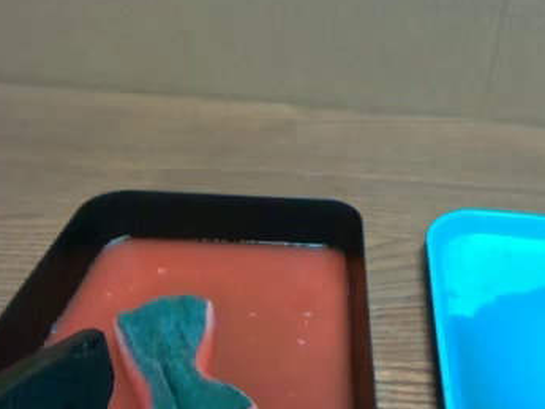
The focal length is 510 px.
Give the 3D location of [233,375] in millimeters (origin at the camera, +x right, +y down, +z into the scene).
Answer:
(-20, 92, 291)

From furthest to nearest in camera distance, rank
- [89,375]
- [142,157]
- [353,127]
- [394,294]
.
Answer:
[353,127]
[142,157]
[394,294]
[89,375]

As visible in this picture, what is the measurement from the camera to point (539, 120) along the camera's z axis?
58.1 centimetres

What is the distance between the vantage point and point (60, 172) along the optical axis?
48.2 centimetres

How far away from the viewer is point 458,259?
1.200ft

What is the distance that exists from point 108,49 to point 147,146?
18.0 centimetres

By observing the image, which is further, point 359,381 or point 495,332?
point 495,332

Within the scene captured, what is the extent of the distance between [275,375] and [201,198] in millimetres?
137

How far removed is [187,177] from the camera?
0.473 meters

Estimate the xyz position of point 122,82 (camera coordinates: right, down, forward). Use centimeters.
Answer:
(-17.7, -14.8, 65.0)

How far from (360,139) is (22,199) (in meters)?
0.311

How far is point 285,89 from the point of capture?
0.618 m

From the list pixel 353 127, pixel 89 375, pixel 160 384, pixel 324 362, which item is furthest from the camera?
pixel 353 127

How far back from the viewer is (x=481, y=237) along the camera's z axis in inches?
15.26

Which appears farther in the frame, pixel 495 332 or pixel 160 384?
pixel 495 332

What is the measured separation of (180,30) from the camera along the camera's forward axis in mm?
602

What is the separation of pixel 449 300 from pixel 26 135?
435 millimetres

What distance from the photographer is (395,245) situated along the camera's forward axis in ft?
1.270

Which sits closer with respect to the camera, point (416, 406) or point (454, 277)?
point (416, 406)

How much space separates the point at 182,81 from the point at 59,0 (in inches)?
6.13

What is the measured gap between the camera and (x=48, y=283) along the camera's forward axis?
0.318 meters

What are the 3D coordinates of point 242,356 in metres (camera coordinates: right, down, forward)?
(-0.015, 0.085, 0.301)

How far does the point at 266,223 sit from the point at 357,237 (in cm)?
6.7
